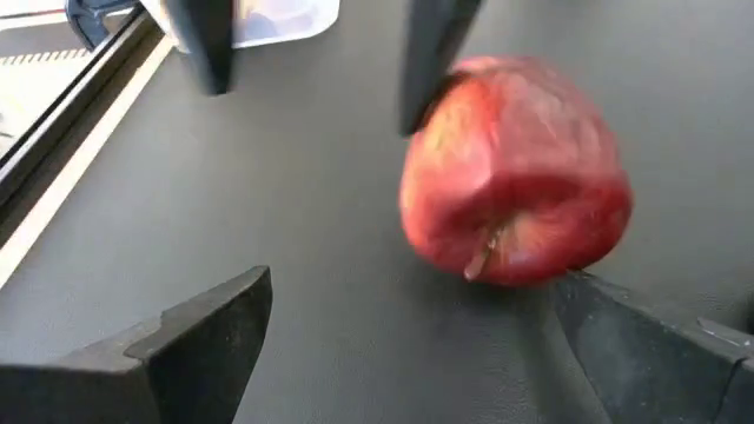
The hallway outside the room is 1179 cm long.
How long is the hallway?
The hallway is 1179 cm long.
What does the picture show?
A shiny red apple is by the dark fingers of a gripper, over a dark grey surface.
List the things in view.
A red apple, dark gripper fingers, a dark grey surface and part of a pale, translucent container.
Where does the apple seen at (513,177) sit laterally compared with the fingertips in mm? No need to be exact. Leave out the unit. Count right as positive.
20
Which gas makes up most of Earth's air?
Nitrogen
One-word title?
Apple
